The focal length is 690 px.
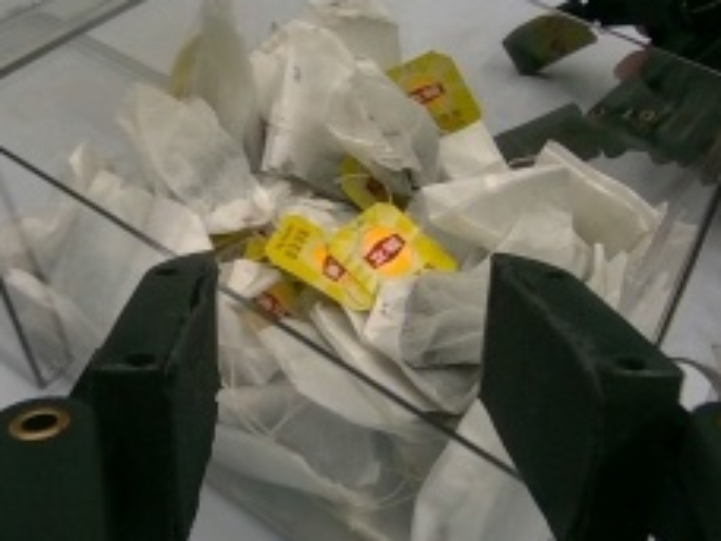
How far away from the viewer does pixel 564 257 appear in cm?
19.3

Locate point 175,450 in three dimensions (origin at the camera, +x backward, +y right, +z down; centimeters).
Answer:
(-7.3, -2.0, 2.0)

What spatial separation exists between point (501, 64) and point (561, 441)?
16.8 cm

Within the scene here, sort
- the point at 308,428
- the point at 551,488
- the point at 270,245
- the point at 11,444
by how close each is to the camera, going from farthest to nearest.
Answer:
the point at 270,245, the point at 308,428, the point at 551,488, the point at 11,444

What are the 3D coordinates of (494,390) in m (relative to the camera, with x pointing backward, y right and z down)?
(-0.100, 0.019, 0.017)

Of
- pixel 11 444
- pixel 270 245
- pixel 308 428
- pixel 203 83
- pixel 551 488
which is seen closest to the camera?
pixel 11 444

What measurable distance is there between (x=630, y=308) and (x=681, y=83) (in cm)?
6.5

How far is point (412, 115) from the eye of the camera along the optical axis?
0.201m

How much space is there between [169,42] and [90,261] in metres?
0.080

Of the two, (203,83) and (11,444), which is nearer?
(11,444)

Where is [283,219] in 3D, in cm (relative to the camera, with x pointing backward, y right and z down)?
(-19.3, -2.2, -1.4)

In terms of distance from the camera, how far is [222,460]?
18.1 centimetres

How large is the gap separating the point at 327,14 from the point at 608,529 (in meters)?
0.191

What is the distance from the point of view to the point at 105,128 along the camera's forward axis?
0.194 metres

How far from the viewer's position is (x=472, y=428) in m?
0.155

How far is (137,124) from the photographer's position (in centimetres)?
19.3

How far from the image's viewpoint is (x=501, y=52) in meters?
0.222

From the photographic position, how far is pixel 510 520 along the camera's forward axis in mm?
120

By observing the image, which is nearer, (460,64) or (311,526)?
(311,526)

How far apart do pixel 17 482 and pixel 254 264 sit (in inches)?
4.82

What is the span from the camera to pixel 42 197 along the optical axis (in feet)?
0.444

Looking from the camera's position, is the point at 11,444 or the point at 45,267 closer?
the point at 11,444
